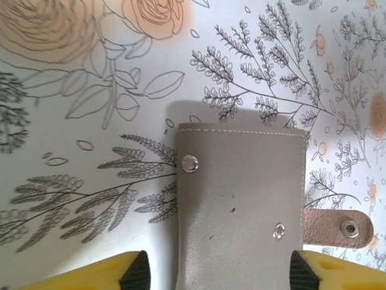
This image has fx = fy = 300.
Straight-line distance, the card holder @ (x=238, y=217) to the spot at (x=132, y=187) in millimetres? Number only.
47
Figure out whether the spot at (x=354, y=268) or the card holder @ (x=238, y=217) is nearer the camera.
spot at (x=354, y=268)
what is distance of the spot at (x=146, y=101) to the camera
In millimetres, please. Number only.
117
What's the distance to the spot at (x=201, y=115) from the camera position in millimetres? Number only.
133
How much distance separates the camera from the spot at (x=57, y=0) in millimetres? Number only.
98
Give me the depth of the spot at (x=57, y=197). In millimetres, please. Number only.
99
Estimate how far from the lens the spot at (x=65, y=186) is. In millimetres, please. Number only.
101
Find the depth of the spot at (x=132, y=187). In millimetres, please. Number only.
115
